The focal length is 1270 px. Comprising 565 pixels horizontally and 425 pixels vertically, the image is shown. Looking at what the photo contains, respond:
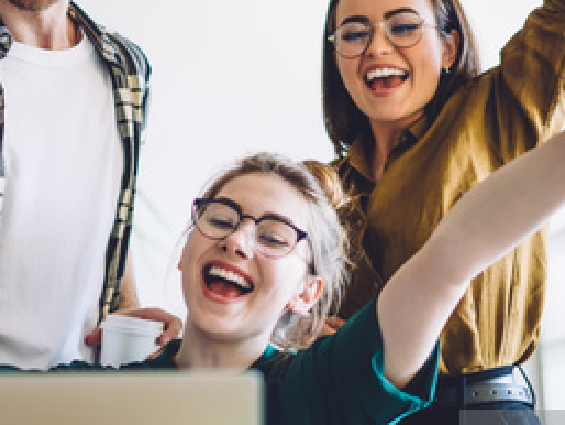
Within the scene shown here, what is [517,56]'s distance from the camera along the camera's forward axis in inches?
72.2

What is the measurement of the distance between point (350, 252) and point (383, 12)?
375 millimetres

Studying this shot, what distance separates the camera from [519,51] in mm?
1836

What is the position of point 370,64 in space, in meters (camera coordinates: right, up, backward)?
(0.13, 0.22, -1.93)

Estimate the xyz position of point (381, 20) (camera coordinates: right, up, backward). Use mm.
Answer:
(148, 291, -1948)

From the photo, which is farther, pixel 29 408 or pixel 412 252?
pixel 412 252

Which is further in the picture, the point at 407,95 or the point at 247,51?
the point at 247,51

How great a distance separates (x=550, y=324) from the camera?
5316 mm

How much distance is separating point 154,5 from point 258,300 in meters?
3.10

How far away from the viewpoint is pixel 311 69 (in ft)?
15.3

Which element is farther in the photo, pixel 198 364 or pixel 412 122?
pixel 412 122

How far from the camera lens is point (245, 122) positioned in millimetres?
4536

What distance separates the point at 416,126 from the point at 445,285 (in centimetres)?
70

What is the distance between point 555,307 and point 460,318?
367cm

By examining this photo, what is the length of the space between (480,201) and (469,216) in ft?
0.06

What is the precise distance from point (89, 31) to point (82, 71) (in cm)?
8

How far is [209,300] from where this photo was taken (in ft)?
5.10

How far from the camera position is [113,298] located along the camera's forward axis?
1.97 metres

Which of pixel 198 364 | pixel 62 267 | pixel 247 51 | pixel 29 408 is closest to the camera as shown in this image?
pixel 29 408

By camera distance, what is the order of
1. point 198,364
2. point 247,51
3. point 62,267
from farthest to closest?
point 247,51 > point 62,267 > point 198,364

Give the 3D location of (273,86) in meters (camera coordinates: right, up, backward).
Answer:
(-0.03, 0.45, -4.59)

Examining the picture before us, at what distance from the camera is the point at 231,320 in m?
1.54

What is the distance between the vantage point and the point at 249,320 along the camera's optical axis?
1.56 meters
